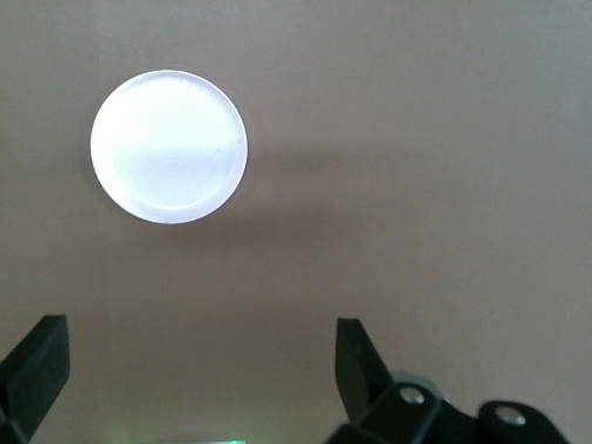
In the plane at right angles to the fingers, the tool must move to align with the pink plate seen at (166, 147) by 7.2 cm left and 3.3 cm up.
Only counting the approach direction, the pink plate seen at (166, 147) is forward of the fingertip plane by 40.1 cm.
